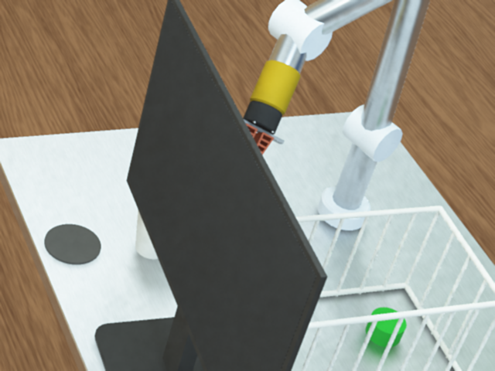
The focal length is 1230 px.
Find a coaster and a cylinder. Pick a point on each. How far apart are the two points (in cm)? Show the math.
Coaster: at (72, 244), depth: about 202.4 cm
Cylinder: at (385, 328), depth: about 200.7 cm
Gap across the image: about 53.1 cm
Depth gap = 202.4 - 200.7 = 1.7 cm
Distance = sqrt(gap across the image^2 + depth gap^2) = sqrt(53.1^2 + 1.7^2) = 53.1 cm
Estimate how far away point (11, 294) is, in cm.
306.4
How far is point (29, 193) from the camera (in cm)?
210.1
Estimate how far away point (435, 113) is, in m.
4.17
